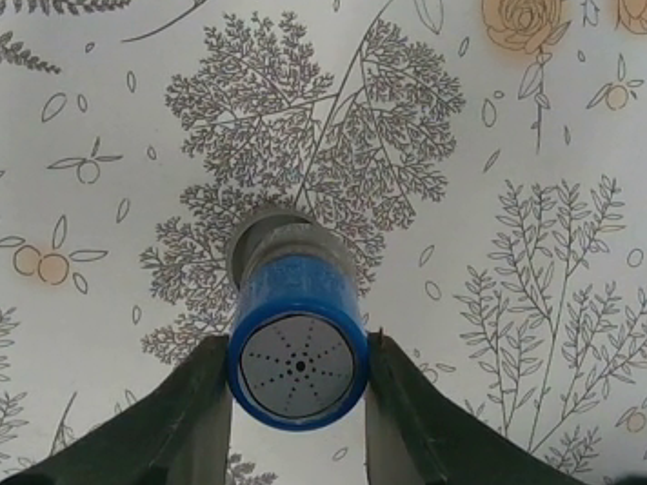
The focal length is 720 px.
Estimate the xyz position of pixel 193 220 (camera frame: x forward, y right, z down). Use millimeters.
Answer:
(219, -40, -7)

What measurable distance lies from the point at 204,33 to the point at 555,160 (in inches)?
4.68

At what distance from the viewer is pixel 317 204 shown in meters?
0.225

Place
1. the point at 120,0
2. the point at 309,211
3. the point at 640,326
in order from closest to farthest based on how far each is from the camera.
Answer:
1. the point at 120,0
2. the point at 309,211
3. the point at 640,326

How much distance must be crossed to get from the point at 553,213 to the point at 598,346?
0.171 feet

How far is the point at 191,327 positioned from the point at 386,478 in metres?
0.157

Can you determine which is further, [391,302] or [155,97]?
[391,302]

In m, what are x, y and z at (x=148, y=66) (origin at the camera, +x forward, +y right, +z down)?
(0.208, -0.051, -0.051)

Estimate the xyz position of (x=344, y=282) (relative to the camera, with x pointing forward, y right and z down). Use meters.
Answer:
(0.152, 0.004, 0.009)

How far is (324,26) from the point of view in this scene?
0.215 metres

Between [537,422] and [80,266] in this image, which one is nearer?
[80,266]

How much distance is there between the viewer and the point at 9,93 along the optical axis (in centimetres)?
20.3

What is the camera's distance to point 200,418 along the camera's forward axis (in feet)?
0.322

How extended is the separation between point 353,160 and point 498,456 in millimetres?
151

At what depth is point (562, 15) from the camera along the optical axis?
0.745 feet

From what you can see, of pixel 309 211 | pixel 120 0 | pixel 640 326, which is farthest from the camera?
pixel 640 326

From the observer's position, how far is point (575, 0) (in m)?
0.227

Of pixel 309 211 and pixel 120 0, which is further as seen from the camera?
pixel 309 211

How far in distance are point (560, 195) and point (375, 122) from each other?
68mm

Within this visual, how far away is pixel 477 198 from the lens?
9.21 inches

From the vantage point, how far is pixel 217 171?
0.218 meters

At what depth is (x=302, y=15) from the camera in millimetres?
213

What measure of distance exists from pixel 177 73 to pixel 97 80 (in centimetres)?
2.3
